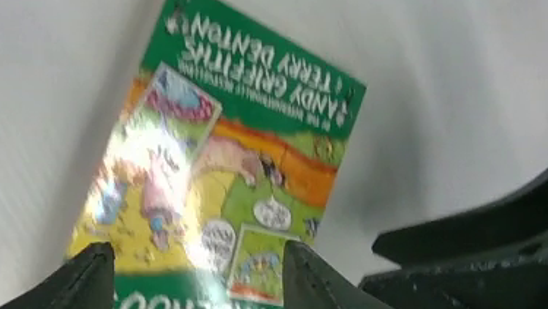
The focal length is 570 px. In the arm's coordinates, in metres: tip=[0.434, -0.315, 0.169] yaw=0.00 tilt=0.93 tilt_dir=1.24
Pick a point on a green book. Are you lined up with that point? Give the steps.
Green book: pixel (230, 139)
Going straight down, the gripper lands at: (90, 223)
Gap right in the picture ~ 0.073 m
Gap up in the picture ~ 0.040 m
Picture right, in the arm's axes = (cos(yaw), sin(yaw)) = (cos(0.00), sin(0.00)) = (1.000, 0.000)
Picture up, in the arm's axes = (-sin(yaw), cos(yaw)) = (0.000, 1.000)
Move = gap right * picture right + gap up * picture up = 0.073 * (1.000, 0.000) + 0.040 * (0.000, 1.000) = (0.073, 0.040) m
New position = tip + move = (0.434, -0.315) + (0.073, 0.040) = (0.507, -0.275) m
Distance to move = sqrt(0.073**2 + 0.040**2) = 0.083 m
Lined up (within 0.02 m)? 0.083 >= 0.02, so no
